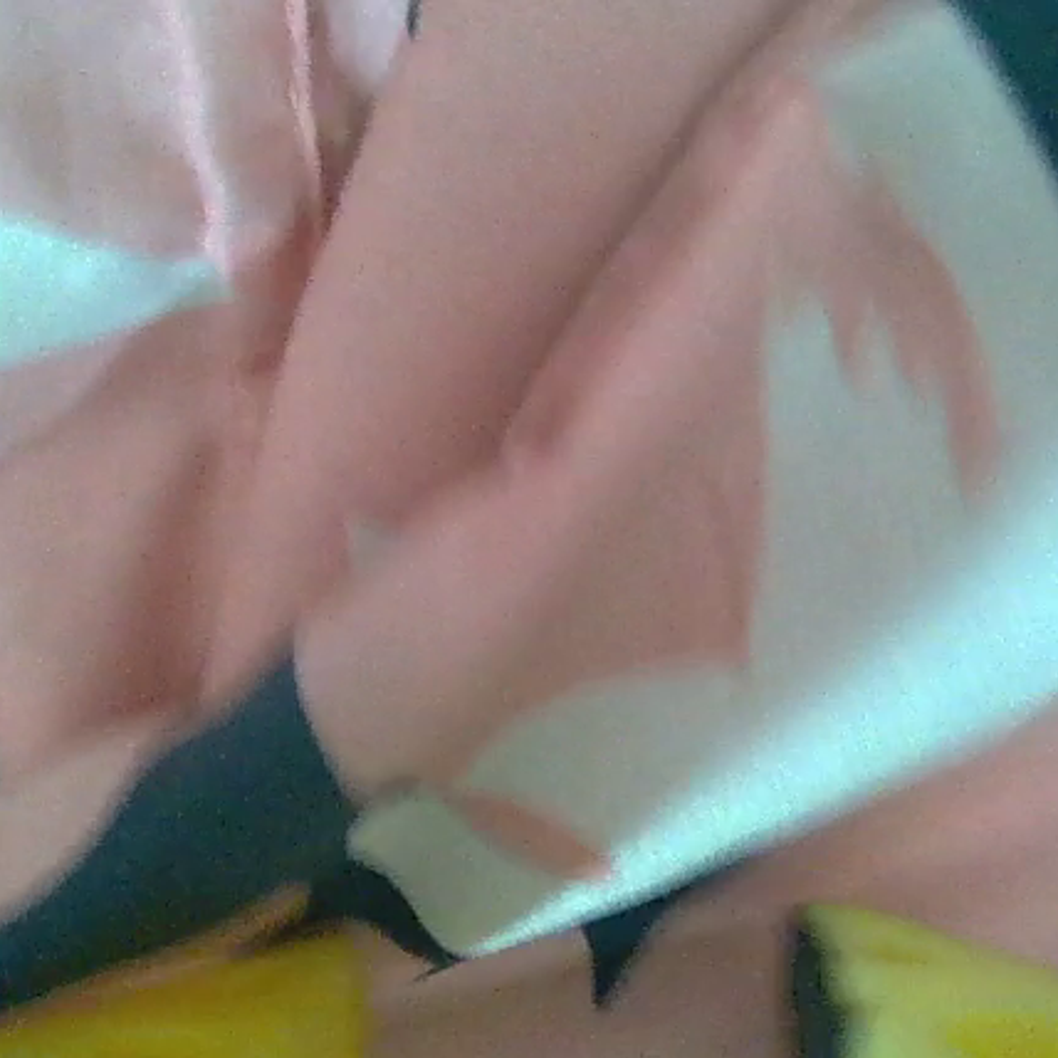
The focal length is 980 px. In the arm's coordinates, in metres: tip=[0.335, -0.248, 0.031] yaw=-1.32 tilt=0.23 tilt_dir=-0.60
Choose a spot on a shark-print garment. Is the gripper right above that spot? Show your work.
Shark-print garment: at (381, 542)
Where the gripper would land: (571, 955)
Gap right in the image ~ -0.015 m
Gap up in the image ~ 0.040 m
Image right, in the arm's axes = (cos(yaw), sin(yaw)) = (cos(-1.32), sin(-1.32)) = (0.248, -0.969)
Image up, in the arm's axes = (-sin(yaw), cos(yaw)) = (0.969, 0.248)
Move = gap right * image right + gap up * image up = -0.015 * (0.248, -0.969) + 0.040 * (0.969, 0.248) = (0.035, 0.024) m
Goal = tip + move = (0.335, -0.248) + (0.035, 0.024) = (0.370, -0.224) m
Length of the move = sqrt(0.035**2 + 0.024**2) = 0.042 m
Lined up (within 0.02 m)? 0.042 >= 0.02, so no
